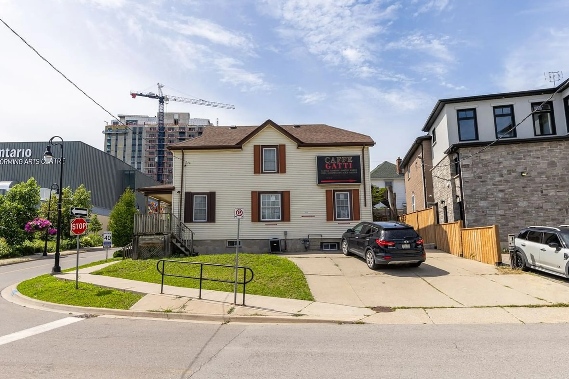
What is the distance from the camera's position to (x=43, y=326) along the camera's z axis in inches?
281

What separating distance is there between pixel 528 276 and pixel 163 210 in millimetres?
24216

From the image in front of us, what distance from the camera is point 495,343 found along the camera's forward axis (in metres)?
6.42

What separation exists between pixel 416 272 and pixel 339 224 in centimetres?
734

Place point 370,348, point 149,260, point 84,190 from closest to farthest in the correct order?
point 370,348
point 149,260
point 84,190

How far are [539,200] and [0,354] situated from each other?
23108mm

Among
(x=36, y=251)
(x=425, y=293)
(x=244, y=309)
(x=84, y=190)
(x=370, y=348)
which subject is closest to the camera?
(x=370, y=348)

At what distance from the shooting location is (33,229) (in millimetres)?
28134

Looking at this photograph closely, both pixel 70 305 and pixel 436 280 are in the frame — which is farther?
pixel 436 280

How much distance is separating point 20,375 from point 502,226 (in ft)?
70.5

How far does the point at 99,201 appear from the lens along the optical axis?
6314 cm

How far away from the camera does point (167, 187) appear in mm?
20944

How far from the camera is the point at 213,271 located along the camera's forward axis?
13.1 m

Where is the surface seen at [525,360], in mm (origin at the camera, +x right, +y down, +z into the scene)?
(3481, 2512, 5536)

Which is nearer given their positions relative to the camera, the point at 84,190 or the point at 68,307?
the point at 68,307

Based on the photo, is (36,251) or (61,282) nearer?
(61,282)

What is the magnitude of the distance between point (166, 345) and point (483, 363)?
4.99 meters

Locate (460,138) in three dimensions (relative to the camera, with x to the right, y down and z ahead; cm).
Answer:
(1073, -315, 2329)

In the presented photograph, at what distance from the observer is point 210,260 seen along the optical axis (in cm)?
1499

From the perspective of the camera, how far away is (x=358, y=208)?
20.5 m

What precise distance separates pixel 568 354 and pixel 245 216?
52.1 feet

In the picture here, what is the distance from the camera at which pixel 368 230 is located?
1486cm

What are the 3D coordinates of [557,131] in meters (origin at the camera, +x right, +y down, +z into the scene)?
(15.43, -3.29, 22.14)
